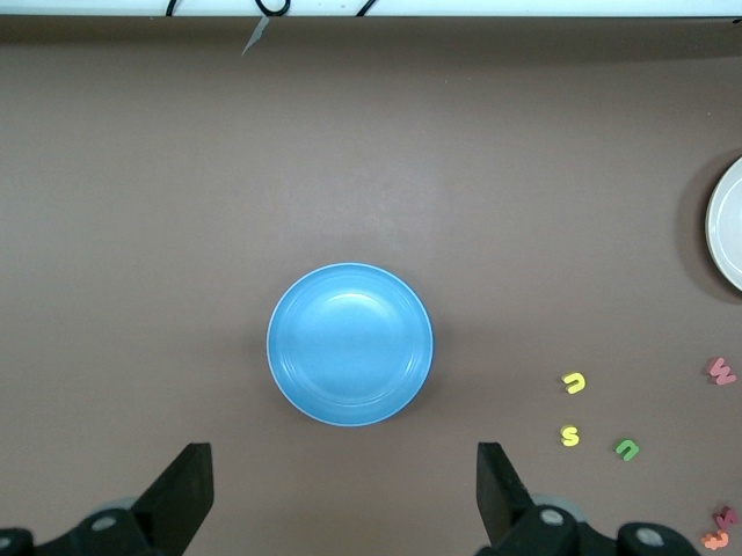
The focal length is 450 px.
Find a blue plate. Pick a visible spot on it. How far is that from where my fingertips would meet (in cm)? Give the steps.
Where the fingertips would meet: pixel (346, 452), depth ≈ 16.4 cm
Blue plate: pixel (349, 329), depth ≈ 55.6 cm
Forward = object depth − fingertip depth = 55.6 − 16.4 = 39.2 cm
Right of the fingertips ≈ -2.0 cm
Down from the fingertips ≈ -0.5 cm
Straight-line distance = √(forward² + right² + down²) = √(39.2² + (-2.0)² + (-0.5)²) = 39.3 cm
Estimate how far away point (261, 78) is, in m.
0.544
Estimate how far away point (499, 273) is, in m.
0.560
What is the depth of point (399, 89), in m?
0.547
